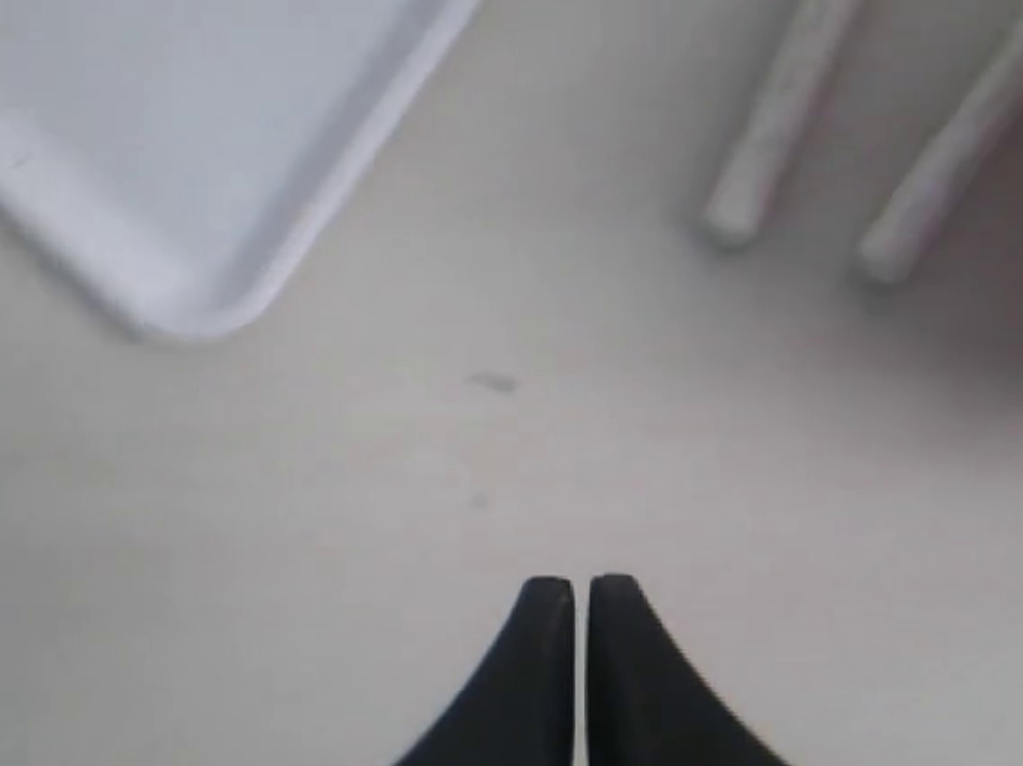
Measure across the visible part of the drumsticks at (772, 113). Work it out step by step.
True size ~ 1.4 cm
Endpoints: (751, 103), (803, 127)
Size in pixels = sqrt((803 - 751)**2 + (127 - 103)**2) = 57 px
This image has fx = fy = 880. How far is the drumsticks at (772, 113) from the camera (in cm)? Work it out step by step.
Depth = focal length * true size / size in pixels = 880 * 1.4 / 57 = 21.6 cm
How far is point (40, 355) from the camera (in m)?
0.270
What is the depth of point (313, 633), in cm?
26.2
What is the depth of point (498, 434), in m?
0.247
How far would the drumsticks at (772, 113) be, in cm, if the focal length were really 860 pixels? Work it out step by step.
Depth = focal length * true size / size in pixels = 860 * 1.4 / 57 = 21.1 cm
